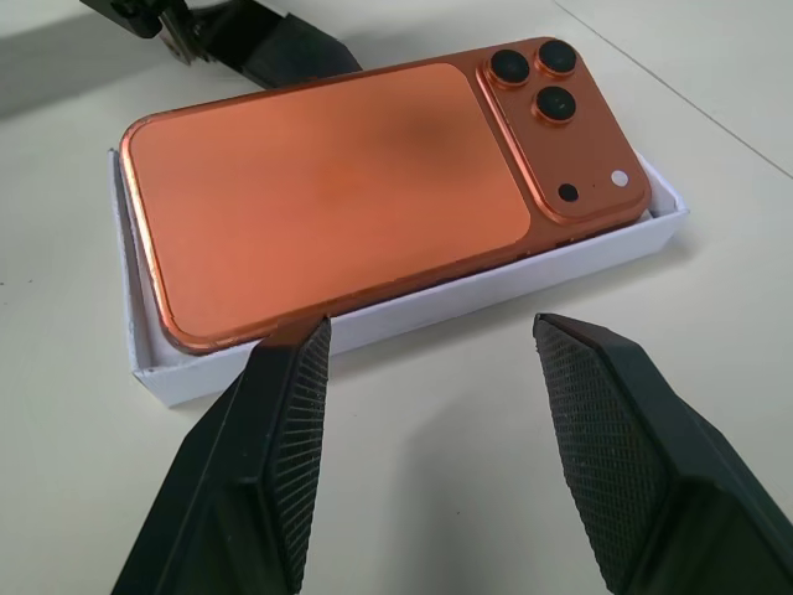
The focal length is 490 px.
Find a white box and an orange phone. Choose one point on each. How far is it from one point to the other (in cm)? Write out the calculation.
White box: pixel (177, 377), depth ~ 12.8 cm
Orange phone: pixel (335, 197), depth ~ 14.7 cm
Difference in the image plane ~ 6.4 cm
Depth difference = 14.7 - 12.8 = 1.9 cm
Straight-line distance = sqrt(difference in the image plane**2 + depth difference**2) = sqrt(6.4**2 + 1.9**2) = 6.7 cm
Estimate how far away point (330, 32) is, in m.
0.25
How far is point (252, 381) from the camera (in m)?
0.07
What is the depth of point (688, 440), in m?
0.06
